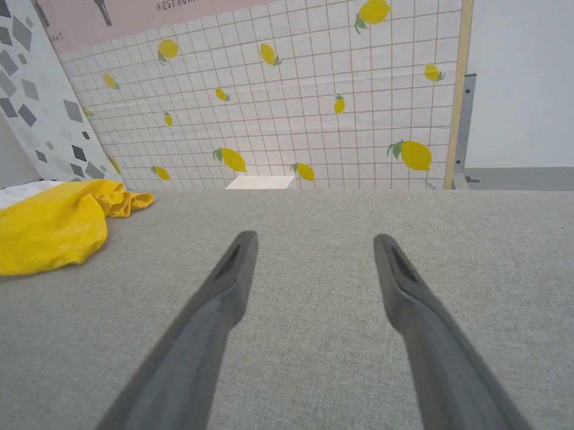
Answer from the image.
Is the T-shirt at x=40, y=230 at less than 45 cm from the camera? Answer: Yes
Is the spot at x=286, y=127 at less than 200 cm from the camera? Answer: Yes
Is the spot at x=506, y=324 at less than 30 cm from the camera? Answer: Yes
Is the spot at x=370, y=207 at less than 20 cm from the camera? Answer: No
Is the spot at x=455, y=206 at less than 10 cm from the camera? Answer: No
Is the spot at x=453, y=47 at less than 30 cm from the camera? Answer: No
